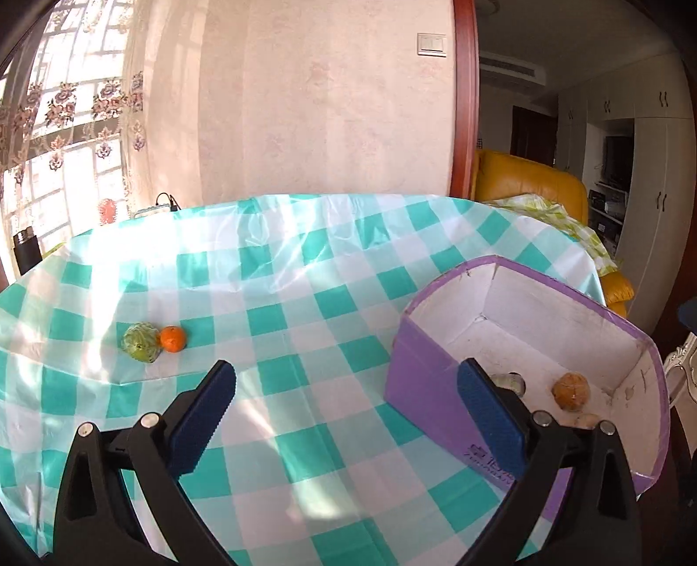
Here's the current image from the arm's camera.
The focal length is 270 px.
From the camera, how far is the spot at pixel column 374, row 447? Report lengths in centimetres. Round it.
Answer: 23 centimetres.
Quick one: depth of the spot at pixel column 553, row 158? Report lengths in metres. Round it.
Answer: 3.05 metres.
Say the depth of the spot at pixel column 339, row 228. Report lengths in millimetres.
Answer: 481 millimetres.
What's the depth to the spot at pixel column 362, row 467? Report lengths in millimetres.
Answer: 212 millimetres.
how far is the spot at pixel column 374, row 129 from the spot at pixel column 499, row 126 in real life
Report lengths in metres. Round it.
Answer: 4.20 metres.
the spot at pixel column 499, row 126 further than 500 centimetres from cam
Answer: No.
